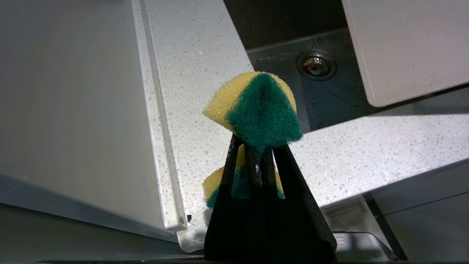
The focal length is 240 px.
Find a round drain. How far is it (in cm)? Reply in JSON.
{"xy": [316, 67], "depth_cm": 69.3}
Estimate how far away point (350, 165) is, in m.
0.310
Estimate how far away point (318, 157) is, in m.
0.316
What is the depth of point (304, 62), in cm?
70.2
